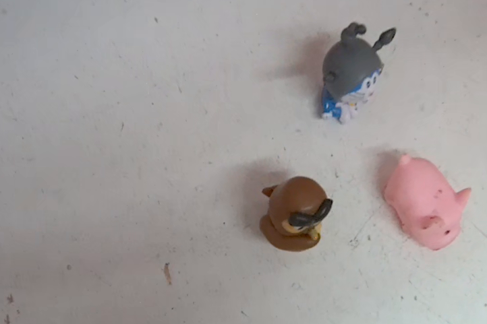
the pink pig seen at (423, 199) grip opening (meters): 0.042
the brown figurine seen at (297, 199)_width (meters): 0.026
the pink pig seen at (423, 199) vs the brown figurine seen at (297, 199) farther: pink pig
